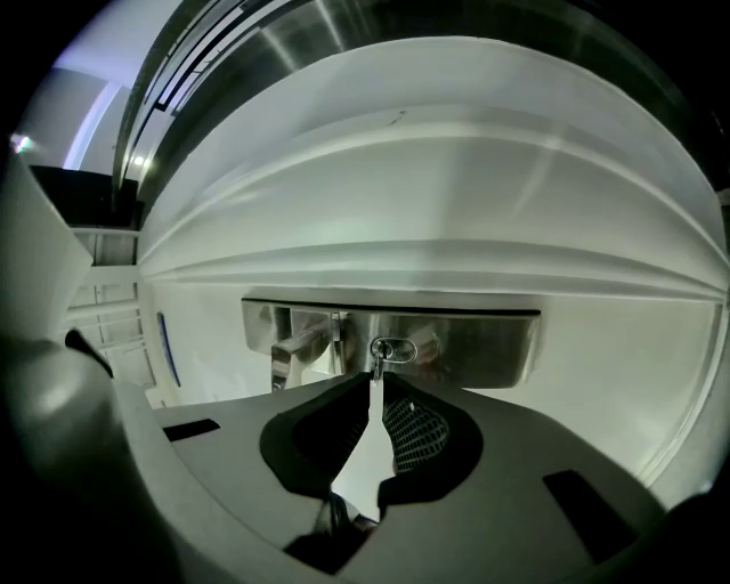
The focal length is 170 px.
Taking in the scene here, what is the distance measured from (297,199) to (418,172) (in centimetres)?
9.3

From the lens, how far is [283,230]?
0.132 meters

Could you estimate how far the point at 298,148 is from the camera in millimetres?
110

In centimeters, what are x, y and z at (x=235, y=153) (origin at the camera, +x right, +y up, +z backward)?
(-15.0, 15.5, -13.3)

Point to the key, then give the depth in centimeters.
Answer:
[378,363], 15.3 centimeters

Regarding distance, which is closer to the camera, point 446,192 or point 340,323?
point 446,192

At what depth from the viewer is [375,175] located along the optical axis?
10.5 cm

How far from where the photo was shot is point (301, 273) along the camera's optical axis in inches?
5.40

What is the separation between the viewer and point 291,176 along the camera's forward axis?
4.67 inches

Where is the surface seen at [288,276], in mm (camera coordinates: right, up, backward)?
(-70, 12, -142)

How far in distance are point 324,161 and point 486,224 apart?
0.123 meters

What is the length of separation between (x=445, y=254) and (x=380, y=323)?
0.077 m

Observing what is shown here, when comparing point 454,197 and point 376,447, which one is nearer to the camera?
point 454,197

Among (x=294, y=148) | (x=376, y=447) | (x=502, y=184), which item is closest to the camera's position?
(x=502, y=184)

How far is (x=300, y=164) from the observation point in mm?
114

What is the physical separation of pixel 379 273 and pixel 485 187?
9.3 cm

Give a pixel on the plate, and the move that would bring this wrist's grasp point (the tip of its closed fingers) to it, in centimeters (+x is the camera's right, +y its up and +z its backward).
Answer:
(480, 337), offset (10.0, 1.4, -2.0)

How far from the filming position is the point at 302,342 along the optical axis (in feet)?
0.463

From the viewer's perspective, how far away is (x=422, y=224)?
10.7cm
